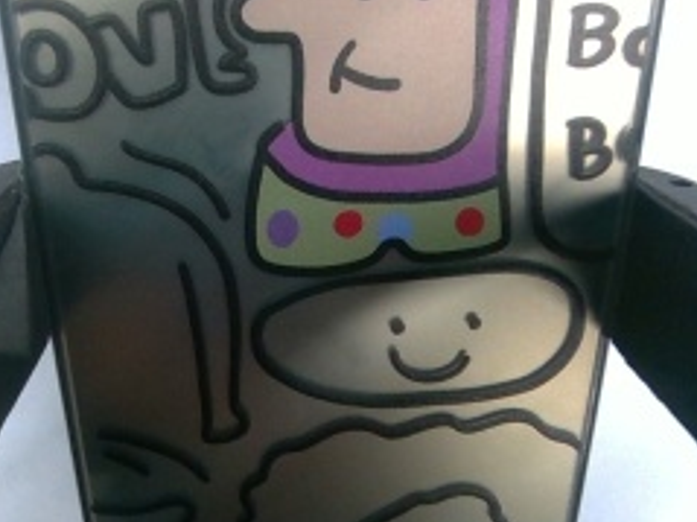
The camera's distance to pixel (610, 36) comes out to 70 millimetres.
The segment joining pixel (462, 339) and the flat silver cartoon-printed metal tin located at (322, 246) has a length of 21 millimetres.
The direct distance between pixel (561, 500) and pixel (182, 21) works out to 79 millimetres.
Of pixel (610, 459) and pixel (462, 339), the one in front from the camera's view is pixel (462, 339).
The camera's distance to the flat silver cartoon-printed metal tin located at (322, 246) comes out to 72 millimetres.
